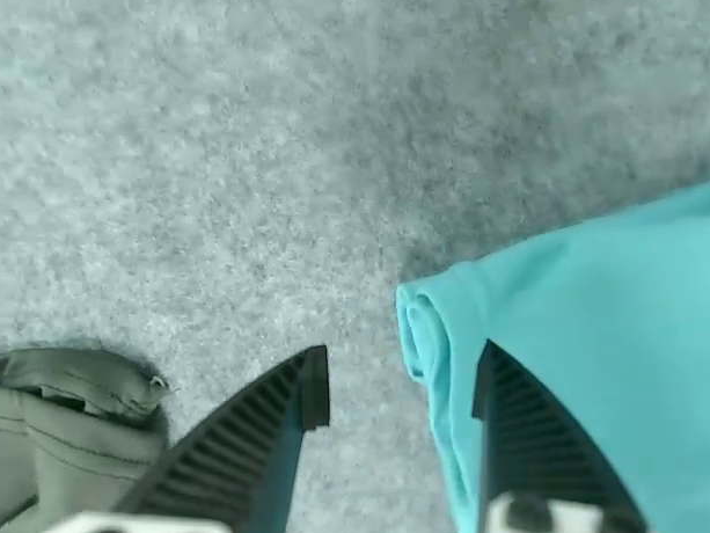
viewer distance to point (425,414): 188 millimeters
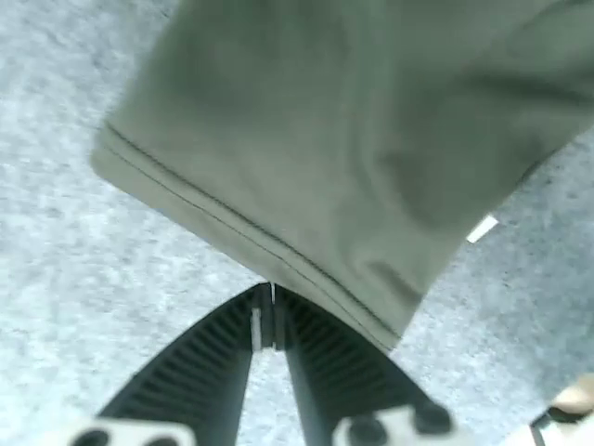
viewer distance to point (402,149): 151 millimeters
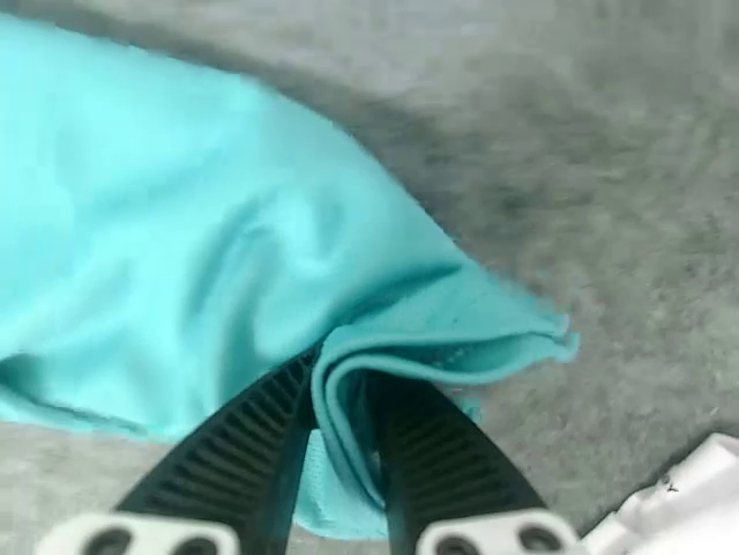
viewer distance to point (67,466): 211 millimeters
